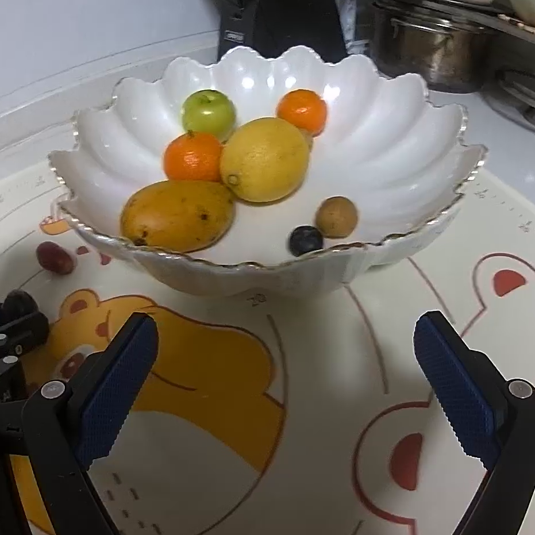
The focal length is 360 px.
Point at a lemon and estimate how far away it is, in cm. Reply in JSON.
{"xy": [266, 156], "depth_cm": 21.1}
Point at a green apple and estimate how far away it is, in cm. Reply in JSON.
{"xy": [205, 110], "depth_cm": 27.5}
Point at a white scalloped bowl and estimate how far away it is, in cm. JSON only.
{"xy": [390, 151], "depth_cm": 28.0}
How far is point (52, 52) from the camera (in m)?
0.332
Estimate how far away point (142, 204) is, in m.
0.182
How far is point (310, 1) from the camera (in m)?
0.370
